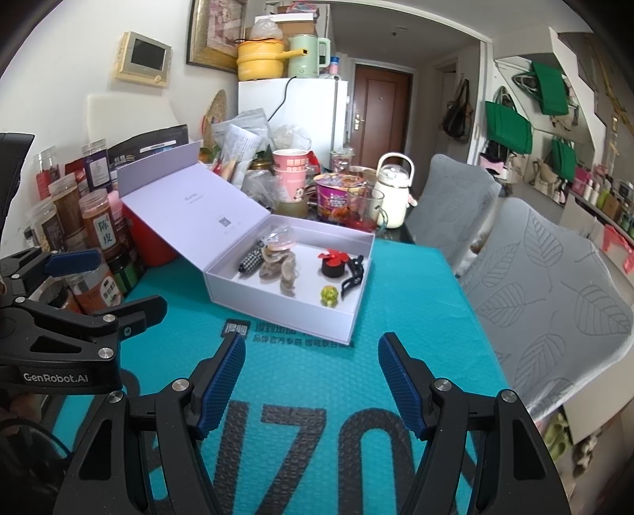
**Question:** How much distance separates the camera from the teal bubble mat at (317, 376)? Report lengths in inches.
**Answer:** Its depth is about 10.8 inches.

**Question:** Could you estimate how far the spot at pixel (491, 287) is from the camera? Report lengths in inches.
**Answer:** About 17.1 inches from the camera.

**Question:** Compute the depth of the spot at pixel (354, 235) in camera coordinates. Report lengths in inches.
**Answer:** It's roughly 18.3 inches from the lens.

**Question:** Which one is more in the foreground, the spot at pixel (458, 408) or the spot at pixel (229, 299)?
**Answer:** That's the spot at pixel (458, 408).

**Question:** Camera distance of the spot at pixel (373, 76)? Report lengths in inches.
**Answer:** 111.4 inches.

**Question:** dist the teal bubble mat at (317, 376) to the spot at pixel (229, 299)? Report lengths in inches.
**Answer:** Roughly 6.7 inches in a straight line.

